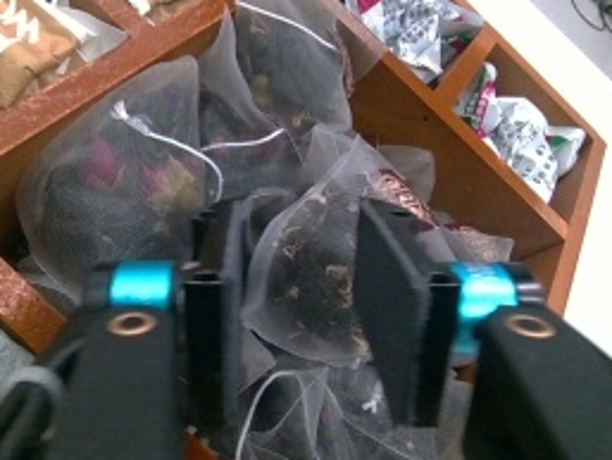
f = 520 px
**How far does pixel 503,5 lie from the point of view of this shot?**
388 millimetres

**What's the distance from my viewpoint to pixel 327,280?**
119 millimetres

**Which is farther out, pixel 463,327 or pixel 36,36?**
pixel 36,36

**Is pixel 70,265 less than 200 millimetres out from the lens? True or false?**
true

**Find the depth of pixel 236,241.**
88 millimetres

**Checking: how far is pixel 20,8 from my camera right now?**
112 millimetres

**Distance, pixel 327,280 to pixel 70,265?**
55 millimetres

